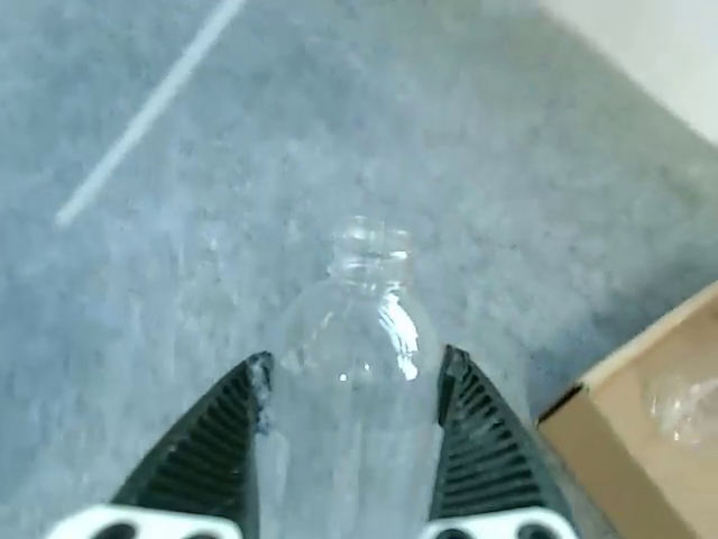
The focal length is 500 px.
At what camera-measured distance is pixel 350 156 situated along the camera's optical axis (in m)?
0.309

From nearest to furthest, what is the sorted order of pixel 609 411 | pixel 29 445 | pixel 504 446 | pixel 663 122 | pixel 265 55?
pixel 504 446 → pixel 29 445 → pixel 609 411 → pixel 265 55 → pixel 663 122

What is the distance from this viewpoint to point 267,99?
32.6cm

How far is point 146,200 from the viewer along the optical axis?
0.848ft

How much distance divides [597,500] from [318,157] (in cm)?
22.4

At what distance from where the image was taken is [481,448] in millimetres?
91

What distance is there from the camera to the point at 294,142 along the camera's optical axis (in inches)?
12.08

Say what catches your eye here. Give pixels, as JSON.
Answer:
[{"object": "bottle", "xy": [359, 348]}]

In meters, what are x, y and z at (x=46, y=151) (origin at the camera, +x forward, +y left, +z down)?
(0.265, 0.170, -0.062)

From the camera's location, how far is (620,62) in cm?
44.8

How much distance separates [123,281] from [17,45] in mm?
199

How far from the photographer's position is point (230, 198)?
0.270 meters

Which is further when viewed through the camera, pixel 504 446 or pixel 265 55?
pixel 265 55

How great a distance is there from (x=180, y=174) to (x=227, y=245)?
0.180 feet

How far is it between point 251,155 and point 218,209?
4.7 centimetres

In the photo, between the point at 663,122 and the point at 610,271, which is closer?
the point at 610,271

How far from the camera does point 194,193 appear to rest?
0.267 meters

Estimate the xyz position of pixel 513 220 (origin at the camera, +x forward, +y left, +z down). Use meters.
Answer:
(0.303, -0.085, -0.029)
